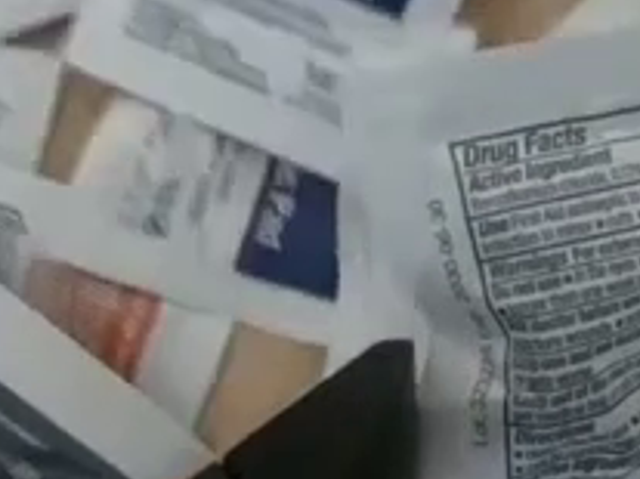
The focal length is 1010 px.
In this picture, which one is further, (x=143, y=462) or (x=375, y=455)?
(x=143, y=462)

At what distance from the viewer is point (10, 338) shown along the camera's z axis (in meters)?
0.141

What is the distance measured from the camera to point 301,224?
0.147m

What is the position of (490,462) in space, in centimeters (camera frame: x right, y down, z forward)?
(1.8, 2.4, 10.7)

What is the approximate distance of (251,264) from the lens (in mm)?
147

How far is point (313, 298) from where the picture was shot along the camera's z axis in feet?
0.480

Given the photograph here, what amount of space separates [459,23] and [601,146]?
61mm

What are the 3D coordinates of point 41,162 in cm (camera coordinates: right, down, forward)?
(-3.9, -1.1, 15.1)

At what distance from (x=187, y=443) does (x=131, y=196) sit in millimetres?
36

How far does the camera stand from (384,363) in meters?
0.096

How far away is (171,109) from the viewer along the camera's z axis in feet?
0.486

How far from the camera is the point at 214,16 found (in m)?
0.148

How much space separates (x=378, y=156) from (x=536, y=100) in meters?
0.017

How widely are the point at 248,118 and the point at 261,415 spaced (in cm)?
4.2

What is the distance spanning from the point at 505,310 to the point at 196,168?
0.199 feet

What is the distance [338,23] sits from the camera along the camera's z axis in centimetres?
14.7

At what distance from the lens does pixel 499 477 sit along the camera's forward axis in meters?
0.107

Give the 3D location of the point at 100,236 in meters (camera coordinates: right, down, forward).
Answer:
(-0.030, -0.001, 0.147)
